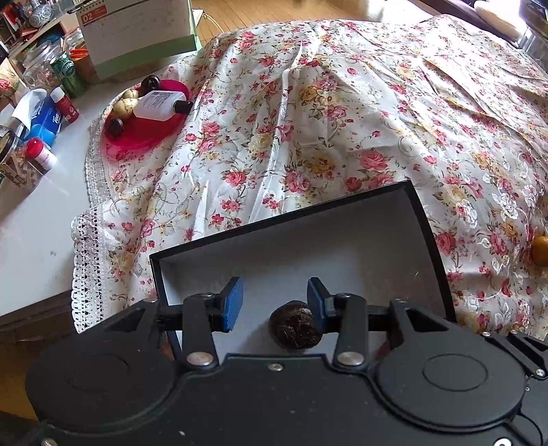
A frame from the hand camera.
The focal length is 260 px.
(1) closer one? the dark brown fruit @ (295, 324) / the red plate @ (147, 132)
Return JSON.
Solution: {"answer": "dark brown fruit"}
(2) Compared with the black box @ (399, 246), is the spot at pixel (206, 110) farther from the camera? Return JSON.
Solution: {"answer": true}
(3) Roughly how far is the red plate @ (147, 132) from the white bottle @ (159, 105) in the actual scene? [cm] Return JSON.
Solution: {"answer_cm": 5.0}
